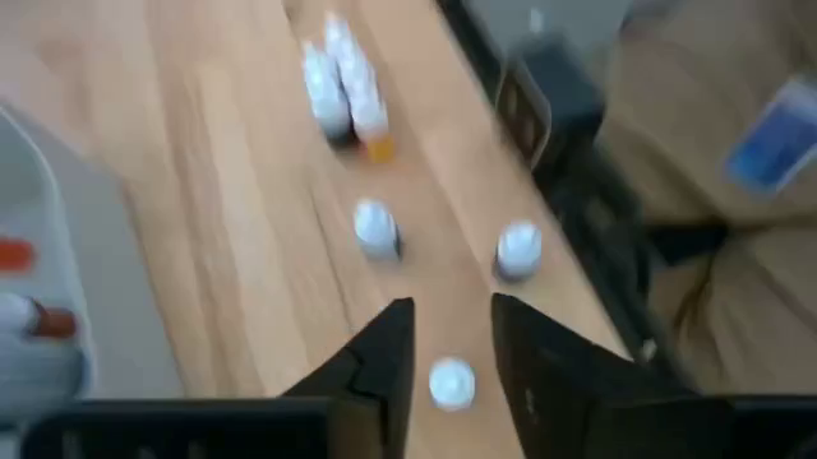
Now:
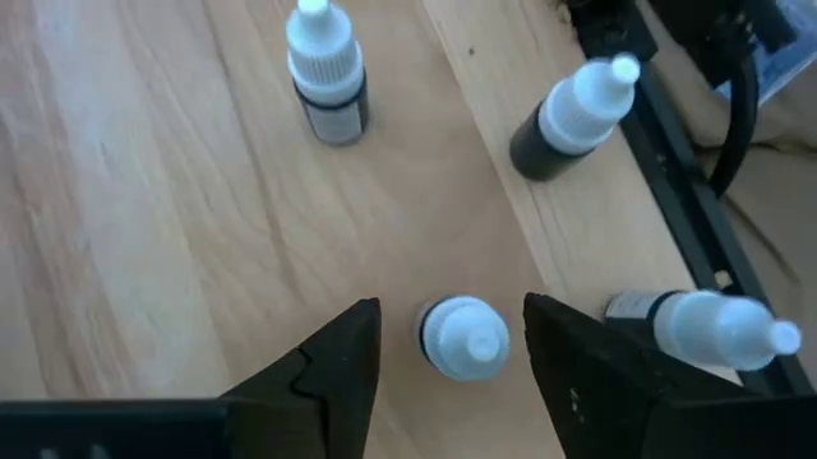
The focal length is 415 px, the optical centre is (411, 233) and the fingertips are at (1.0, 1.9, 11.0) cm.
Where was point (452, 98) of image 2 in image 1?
[455, 237]
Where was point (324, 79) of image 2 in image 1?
[373, 238]
